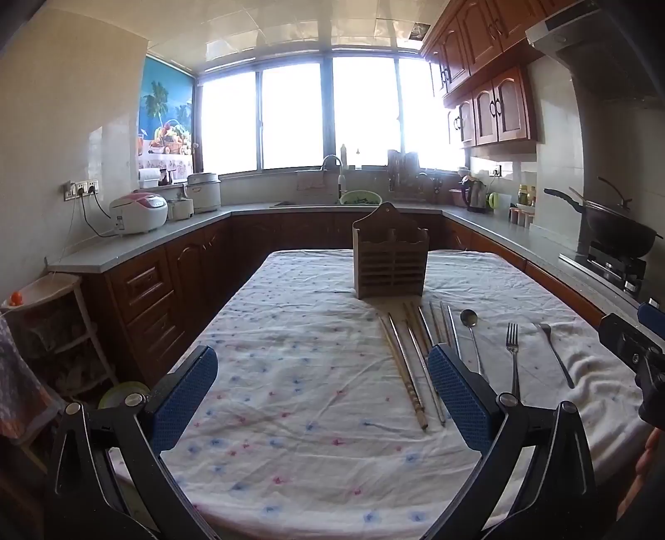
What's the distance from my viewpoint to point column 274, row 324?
approximately 42.3cm
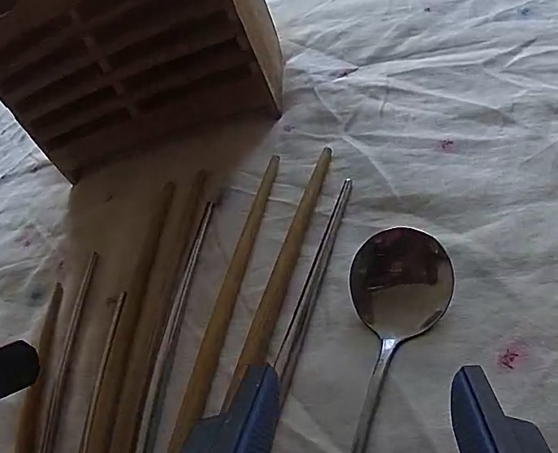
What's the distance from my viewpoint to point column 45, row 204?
approximately 28.4cm
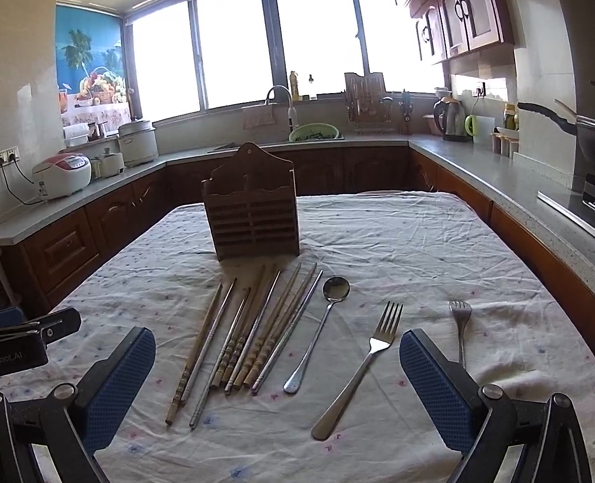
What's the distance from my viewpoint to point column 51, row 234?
approximately 83.4cm
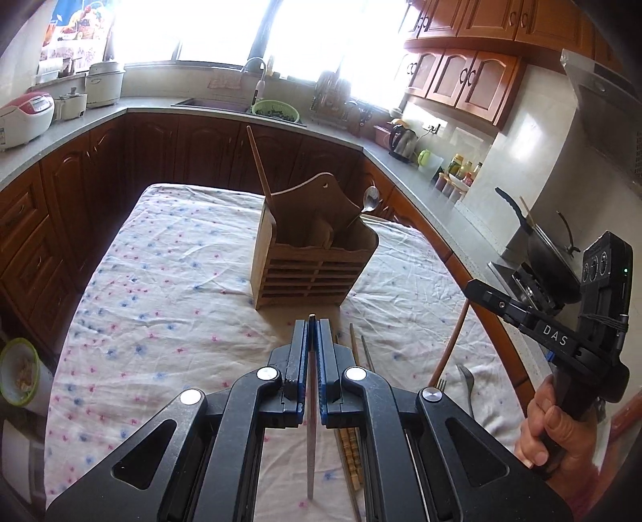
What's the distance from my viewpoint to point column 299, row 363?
approximately 8.1cm
